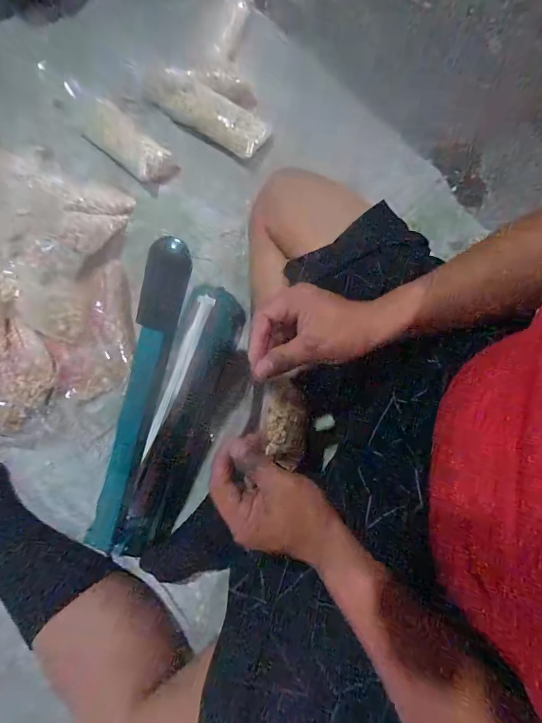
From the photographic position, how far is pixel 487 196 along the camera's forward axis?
2.096ft

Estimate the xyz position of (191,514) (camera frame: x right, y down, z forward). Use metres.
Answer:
(-0.115, 0.221, 0.513)

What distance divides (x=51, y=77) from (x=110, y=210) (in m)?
0.327

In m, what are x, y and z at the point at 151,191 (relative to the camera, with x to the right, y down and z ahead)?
(-0.222, -0.318, 0.665)

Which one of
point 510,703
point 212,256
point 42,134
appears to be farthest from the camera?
point 42,134

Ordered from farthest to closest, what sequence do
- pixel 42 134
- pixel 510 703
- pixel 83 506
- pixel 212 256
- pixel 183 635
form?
pixel 42 134 > pixel 212 256 > pixel 83 506 > pixel 183 635 > pixel 510 703

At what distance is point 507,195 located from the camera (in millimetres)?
628

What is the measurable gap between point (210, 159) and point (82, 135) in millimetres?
257

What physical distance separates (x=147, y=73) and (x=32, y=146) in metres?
0.275

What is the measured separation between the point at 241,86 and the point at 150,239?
0.372 m

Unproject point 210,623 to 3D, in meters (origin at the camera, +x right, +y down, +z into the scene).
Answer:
(-0.083, 0.360, 0.490)

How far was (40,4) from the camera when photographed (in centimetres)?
84.5

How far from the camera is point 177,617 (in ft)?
1.583

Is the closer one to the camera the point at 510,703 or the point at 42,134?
the point at 510,703

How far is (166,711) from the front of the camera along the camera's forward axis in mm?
392

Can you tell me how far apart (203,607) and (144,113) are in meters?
0.883

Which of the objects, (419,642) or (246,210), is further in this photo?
(246,210)

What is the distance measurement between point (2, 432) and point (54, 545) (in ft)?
0.613

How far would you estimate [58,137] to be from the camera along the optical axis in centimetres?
71.0

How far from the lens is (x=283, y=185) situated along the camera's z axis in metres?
0.516

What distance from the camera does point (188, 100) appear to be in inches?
26.11

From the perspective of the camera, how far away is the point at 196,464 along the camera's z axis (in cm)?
54.7

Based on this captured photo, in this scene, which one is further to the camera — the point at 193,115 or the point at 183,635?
the point at 193,115
